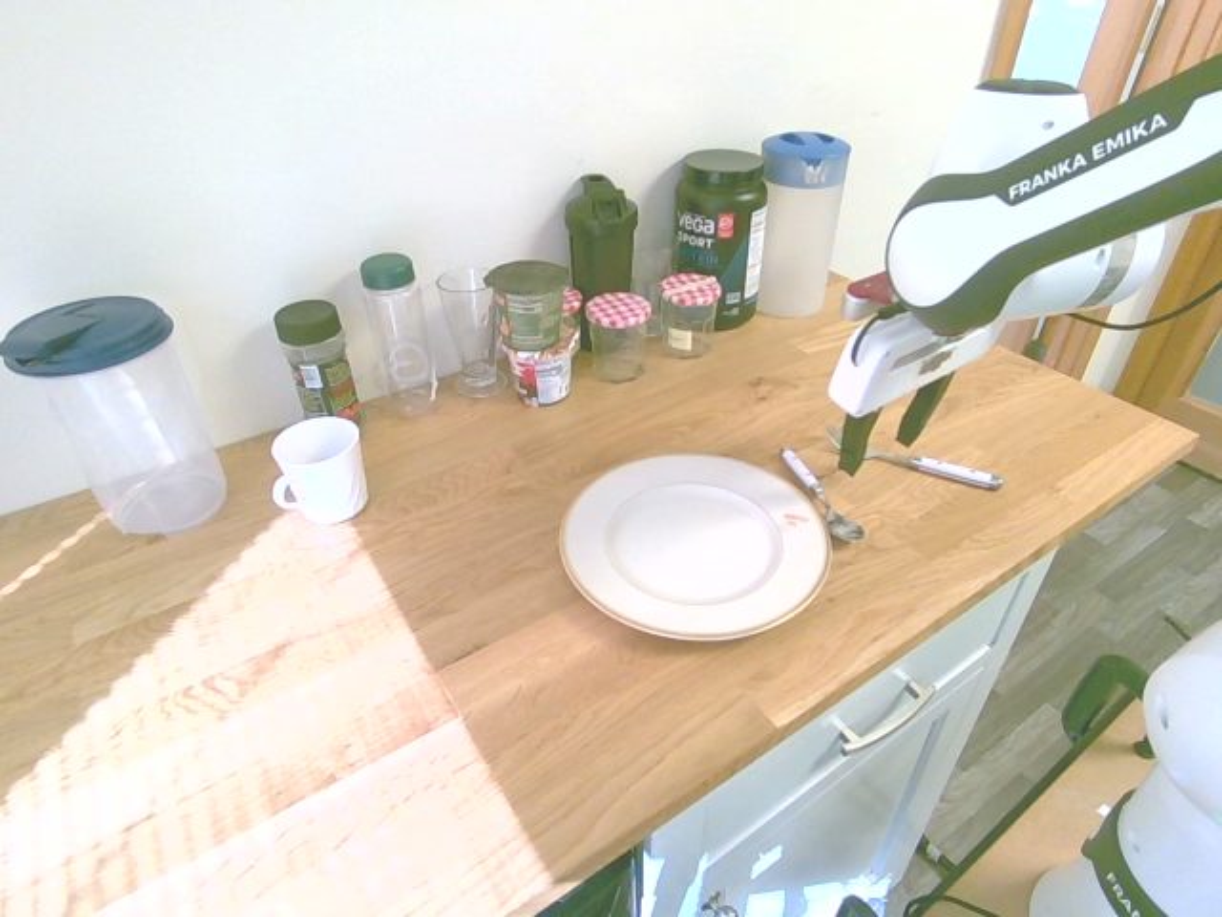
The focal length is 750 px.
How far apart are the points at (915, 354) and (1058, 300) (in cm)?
16.0
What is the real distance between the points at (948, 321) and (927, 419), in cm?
28.4
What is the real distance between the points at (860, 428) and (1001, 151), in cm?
24.9
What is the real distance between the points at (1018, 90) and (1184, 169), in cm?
19.0
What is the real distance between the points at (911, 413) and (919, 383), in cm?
8.8
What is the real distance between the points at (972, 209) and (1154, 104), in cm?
9.9
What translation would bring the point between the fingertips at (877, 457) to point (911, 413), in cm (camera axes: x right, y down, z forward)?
3.3, -4.4, -0.4
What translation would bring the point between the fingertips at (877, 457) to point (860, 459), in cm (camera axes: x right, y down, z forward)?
-3.3, 0.2, -4.7
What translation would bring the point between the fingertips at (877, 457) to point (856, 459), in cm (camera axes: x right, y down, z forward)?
-3.6, 0.2, -4.7
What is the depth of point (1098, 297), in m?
0.495
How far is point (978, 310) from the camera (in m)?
0.460
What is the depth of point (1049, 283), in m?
0.461
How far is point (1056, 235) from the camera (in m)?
0.403
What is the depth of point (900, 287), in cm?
49.6
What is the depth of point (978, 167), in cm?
52.9
